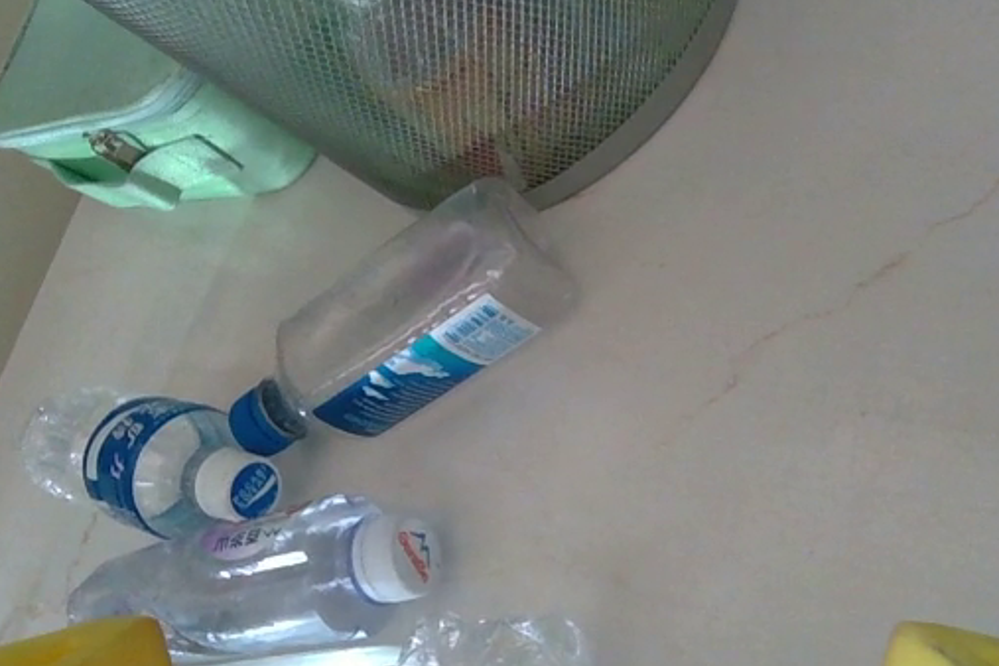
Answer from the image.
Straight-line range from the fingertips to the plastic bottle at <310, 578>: 202 mm.
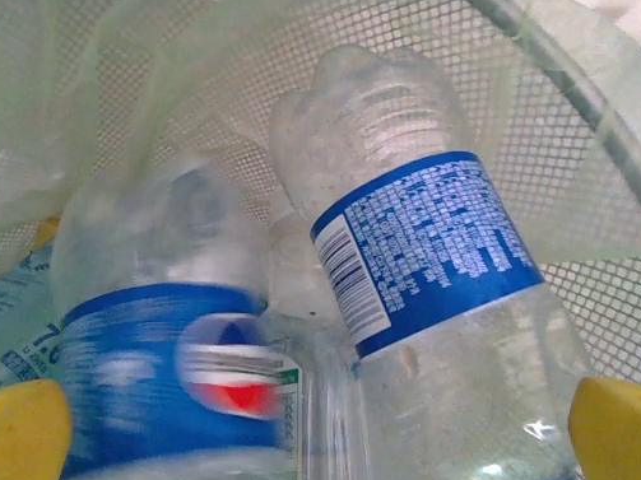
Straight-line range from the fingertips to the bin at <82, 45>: 143 mm.
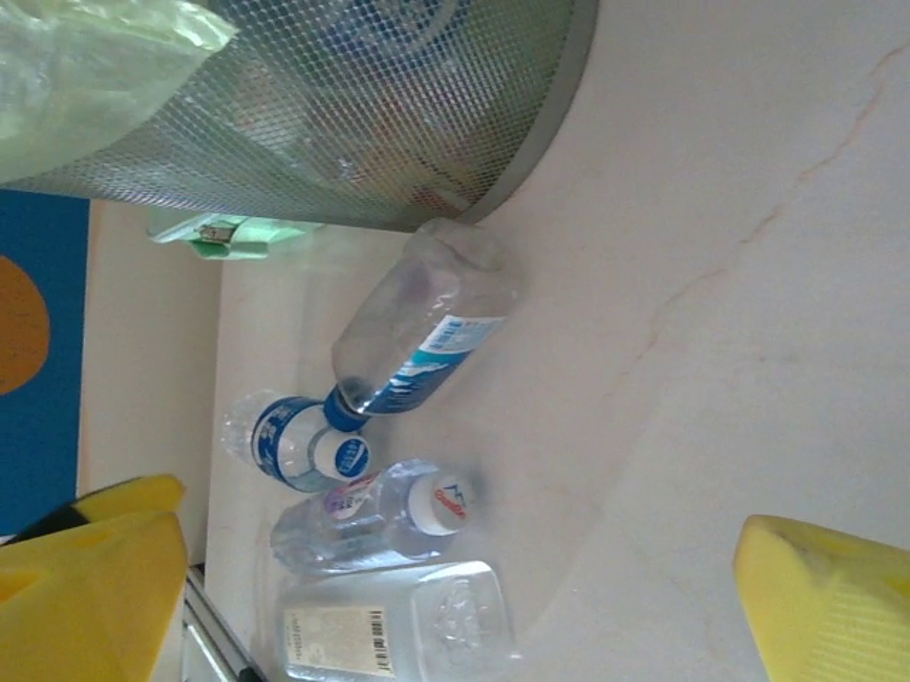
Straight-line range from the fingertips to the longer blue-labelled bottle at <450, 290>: 178 mm.
